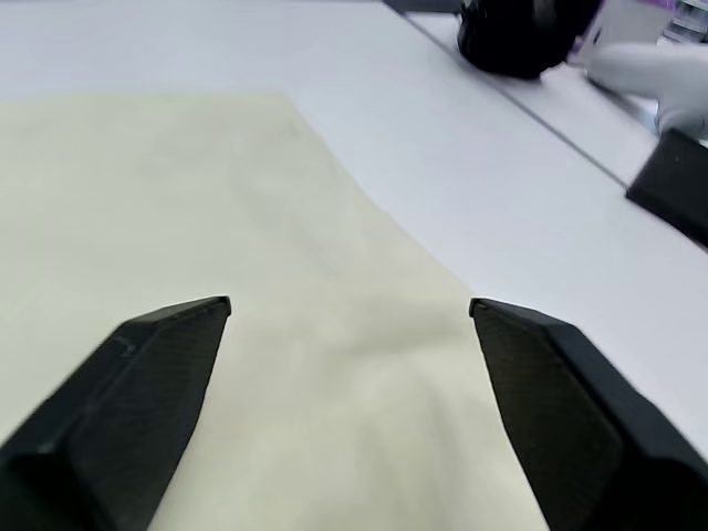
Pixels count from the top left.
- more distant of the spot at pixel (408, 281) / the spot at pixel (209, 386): the spot at pixel (408, 281)
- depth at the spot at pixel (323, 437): 0.101 m
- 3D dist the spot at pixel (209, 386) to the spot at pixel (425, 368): 0.072 m
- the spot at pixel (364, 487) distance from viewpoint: 0.096 m
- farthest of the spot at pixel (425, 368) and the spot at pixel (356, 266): the spot at pixel (356, 266)
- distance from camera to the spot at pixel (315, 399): 0.107 m
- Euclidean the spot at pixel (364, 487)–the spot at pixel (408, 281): 0.080 m
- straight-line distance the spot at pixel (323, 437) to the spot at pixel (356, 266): 0.071 m
